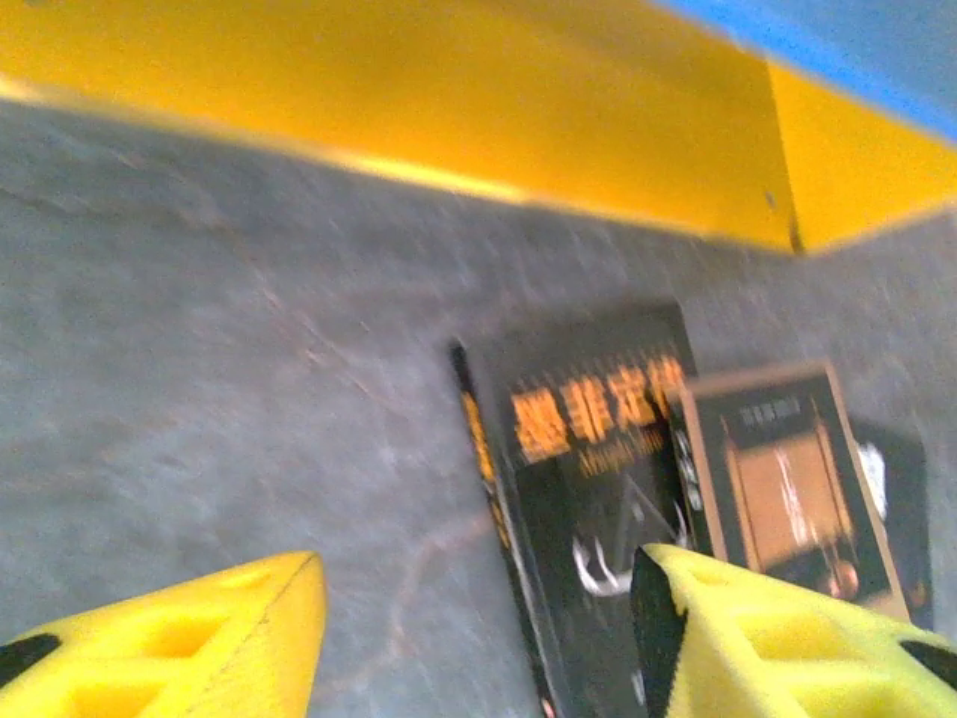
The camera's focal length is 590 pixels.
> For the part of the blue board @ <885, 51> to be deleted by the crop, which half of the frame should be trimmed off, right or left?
right
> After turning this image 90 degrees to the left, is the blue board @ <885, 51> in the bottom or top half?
top
